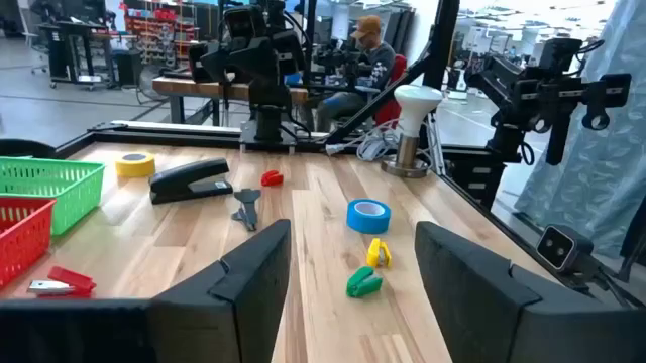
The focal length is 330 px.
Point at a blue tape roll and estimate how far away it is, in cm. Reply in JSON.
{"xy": [368, 212], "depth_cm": 47.5}
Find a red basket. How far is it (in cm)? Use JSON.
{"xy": [25, 230], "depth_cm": 30.9}
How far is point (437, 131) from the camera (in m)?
0.766
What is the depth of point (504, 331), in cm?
6.3
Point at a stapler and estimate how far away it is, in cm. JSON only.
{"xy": [174, 186], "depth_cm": 47.8}
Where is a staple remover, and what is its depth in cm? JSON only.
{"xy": [364, 282], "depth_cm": 33.6}
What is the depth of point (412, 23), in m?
2.993
